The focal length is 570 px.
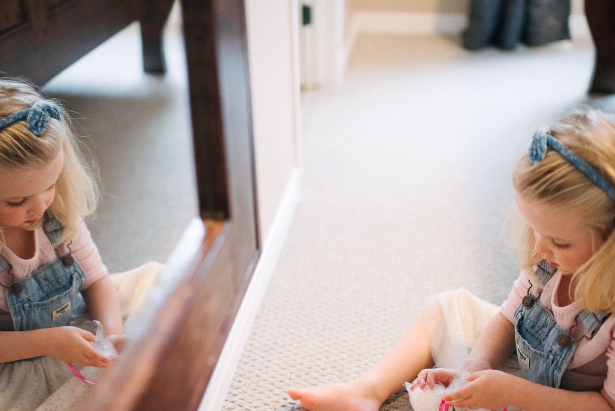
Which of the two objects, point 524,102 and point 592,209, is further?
point 524,102

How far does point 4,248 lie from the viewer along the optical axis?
645 millimetres

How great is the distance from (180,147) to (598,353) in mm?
717

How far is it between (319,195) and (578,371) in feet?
3.52

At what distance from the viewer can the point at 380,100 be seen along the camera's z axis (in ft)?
8.12

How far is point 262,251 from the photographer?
4.46 feet

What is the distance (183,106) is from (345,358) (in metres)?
0.59

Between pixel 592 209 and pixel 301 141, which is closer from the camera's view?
pixel 592 209

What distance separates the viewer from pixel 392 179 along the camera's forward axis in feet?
6.14

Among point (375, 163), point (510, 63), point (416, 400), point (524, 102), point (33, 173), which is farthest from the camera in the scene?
point (510, 63)

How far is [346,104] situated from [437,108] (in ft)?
1.25

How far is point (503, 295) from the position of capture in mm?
1326

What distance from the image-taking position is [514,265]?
4.69ft

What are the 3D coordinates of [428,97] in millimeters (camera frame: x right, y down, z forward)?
(529, -470, 2487)

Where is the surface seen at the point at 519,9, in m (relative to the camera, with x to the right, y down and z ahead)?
(1.07, -0.98, 2.88)

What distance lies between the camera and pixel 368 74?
276 cm

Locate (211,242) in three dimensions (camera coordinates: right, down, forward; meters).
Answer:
(-0.18, 0.07, 1.05)

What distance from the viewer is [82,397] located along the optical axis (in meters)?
0.70

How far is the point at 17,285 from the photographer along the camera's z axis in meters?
0.67

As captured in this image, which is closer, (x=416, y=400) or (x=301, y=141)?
(x=416, y=400)

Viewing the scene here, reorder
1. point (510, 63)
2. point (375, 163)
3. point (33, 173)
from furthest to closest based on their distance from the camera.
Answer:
1. point (510, 63)
2. point (375, 163)
3. point (33, 173)

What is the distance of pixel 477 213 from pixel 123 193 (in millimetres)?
1138

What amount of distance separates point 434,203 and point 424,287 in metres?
0.43
